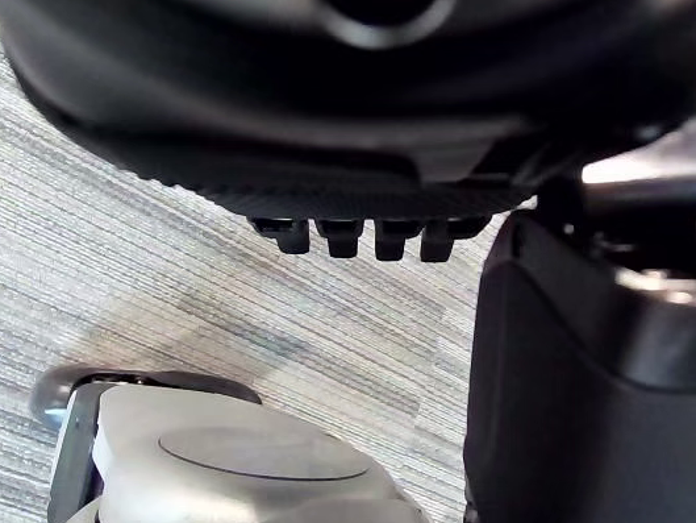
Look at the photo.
Q: Let me know whether the surface at (457, 328) is farther from the camera than 20 cm.
(A) Yes
(B) No
A: A
Q: Less than 10 cm from the camera: is that where the surface at (413, 208) is?
(A) No
(B) Yes
A: B
Q: Tell me if the surface at (403, 381) is nearer to the camera than 60 cm.
(A) No
(B) Yes
A: B
Q: What's the straight distance from the surface at (176, 357) over to the surface at (457, 328)?
(A) 33 cm
(B) 13 cm
(C) 21 cm
A: A
Q: Work out how far the surface at (521, 11) is from the camera's viewpoint.
(A) 4 cm
(B) 7 cm
A: A
Q: What depth would a depth sensor at the camera report for the surface at (432, 232)?
(A) 10 cm
(B) 7 cm
(C) 16 cm
A: A
Q: Please tell me the depth of the surface at (257, 272) as seen from the camera.
(A) 10 cm
(B) 21 cm
(C) 42 cm
A: C
Q: What distance is the surface at (176, 357) from the camera at?
(A) 54 cm
(B) 38 cm
(C) 26 cm
A: B
